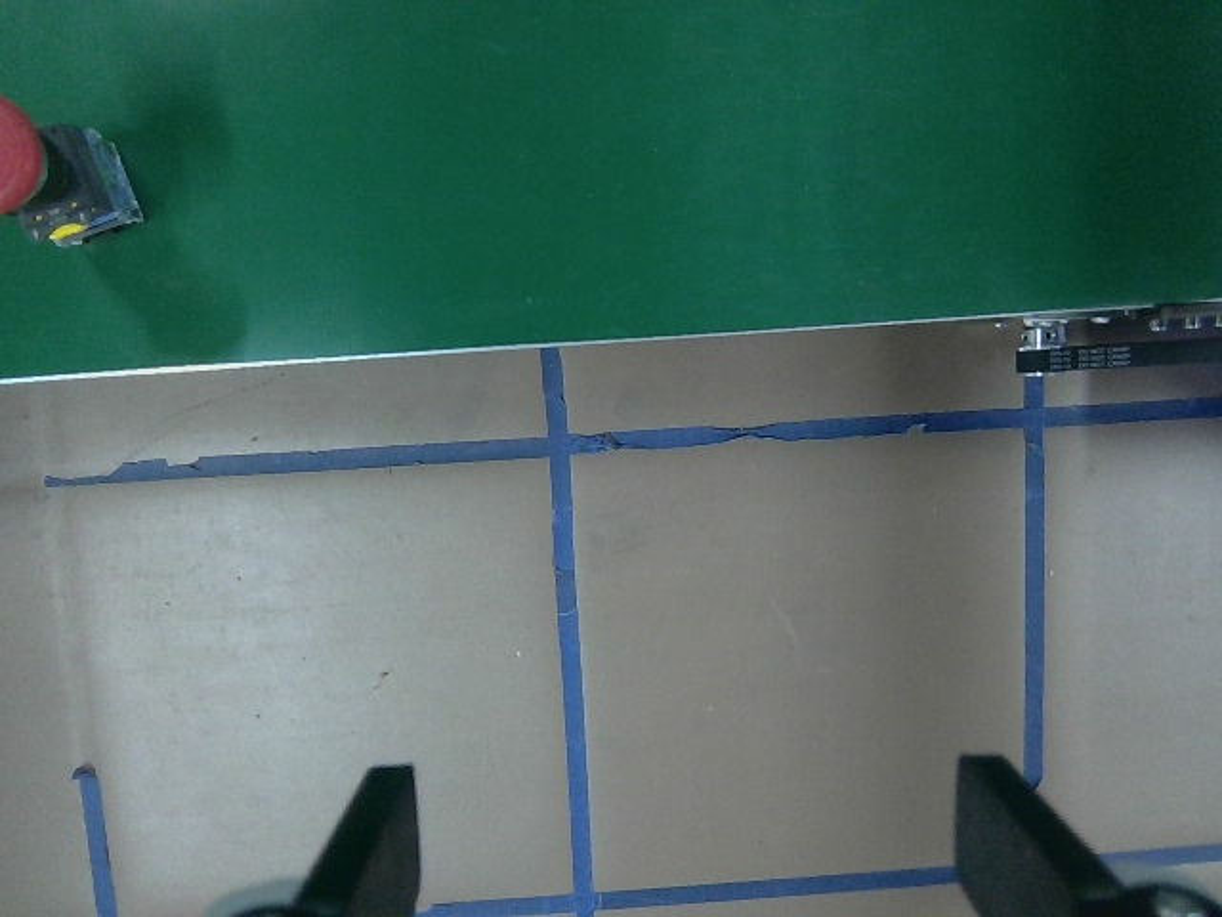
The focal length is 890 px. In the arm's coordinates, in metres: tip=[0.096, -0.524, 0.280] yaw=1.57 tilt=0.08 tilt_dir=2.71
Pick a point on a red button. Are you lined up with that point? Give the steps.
Red button: pixel (23, 163)
Where the gripper would land: (623, 551)
Error right in the picture ≈ -0.202 m
Error up in the picture ≈ 0.156 m
Picture right, in the arm's axes = (cos(yaw), sin(yaw)) = (cos(1.57), sin(1.57)) = (0.001, 1.000)
Picture up, in the arm's axes = (-sin(yaw), cos(yaw)) = (-1.000, 0.001)
Move = error right × picture right + error up × picture up = -0.202 × (0.001, 1.000) + 0.156 × (-1.000, 0.001) = (-0.156, -0.202) m
Target = tip + move = (0.096, -0.524) + (-0.156, -0.202) = (-0.060, -0.726) m
Length of the move = √((-0.156)² + (-0.202)²) = 0.255 m
Lined up (within 0.02 m)? 0.255 ≥ 0.02, so no
